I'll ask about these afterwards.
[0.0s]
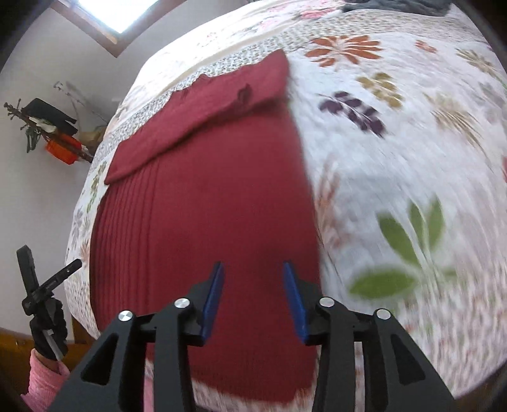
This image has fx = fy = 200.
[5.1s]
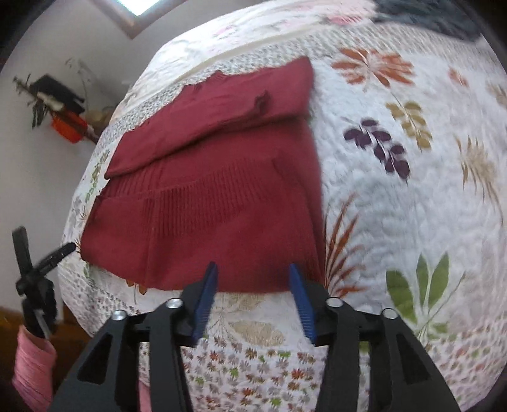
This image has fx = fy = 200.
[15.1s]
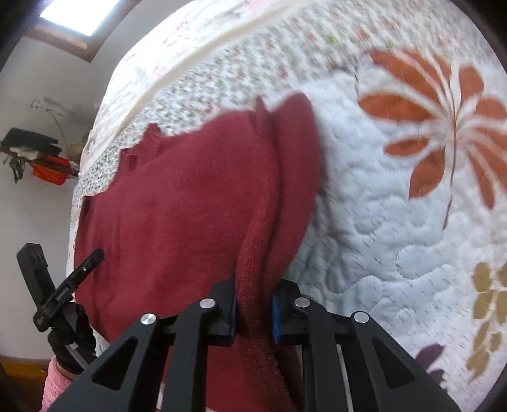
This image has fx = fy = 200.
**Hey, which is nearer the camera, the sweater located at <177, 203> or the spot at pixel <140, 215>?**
sweater located at <177, 203>

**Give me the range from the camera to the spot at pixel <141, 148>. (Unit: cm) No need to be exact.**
25

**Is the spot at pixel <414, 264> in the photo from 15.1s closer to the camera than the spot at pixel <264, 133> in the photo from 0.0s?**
yes

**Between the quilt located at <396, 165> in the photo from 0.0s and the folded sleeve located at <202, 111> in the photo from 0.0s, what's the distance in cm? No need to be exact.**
30

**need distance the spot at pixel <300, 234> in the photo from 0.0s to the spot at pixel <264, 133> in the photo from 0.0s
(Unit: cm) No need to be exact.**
14

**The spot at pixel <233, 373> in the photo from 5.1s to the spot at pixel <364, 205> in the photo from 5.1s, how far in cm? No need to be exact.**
22

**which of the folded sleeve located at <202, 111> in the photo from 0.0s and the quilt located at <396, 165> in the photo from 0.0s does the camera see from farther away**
folded sleeve

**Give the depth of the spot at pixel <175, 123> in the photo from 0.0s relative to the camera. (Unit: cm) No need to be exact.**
33

